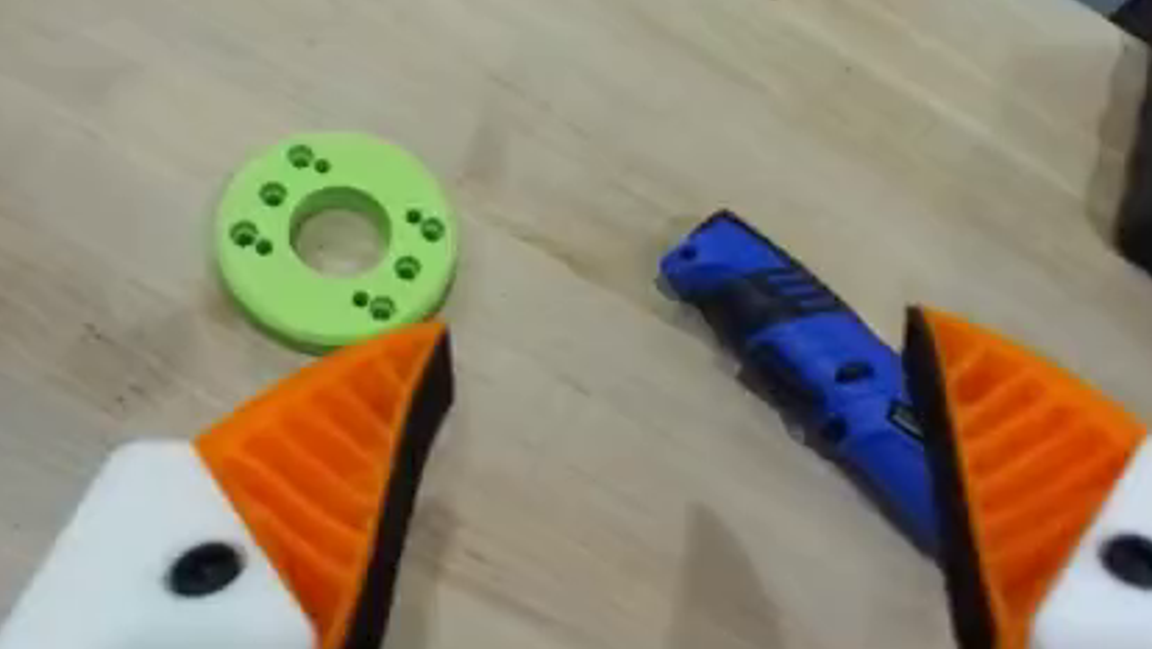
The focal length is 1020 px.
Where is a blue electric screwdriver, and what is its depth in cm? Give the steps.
Location: (816, 360)
Edge pixels: (785, 420), (870, 331)
Size in pixels = sqrt((870 - 785)^2 + (420 - 331)^2) = 123 px
Real size: about 5.4 cm
Depth = focal length * real size / size in pixels = 1020 * 5.4 / 123 = 44.8 cm
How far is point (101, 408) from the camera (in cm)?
35.8
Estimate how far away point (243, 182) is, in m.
0.38
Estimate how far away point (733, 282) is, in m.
0.42
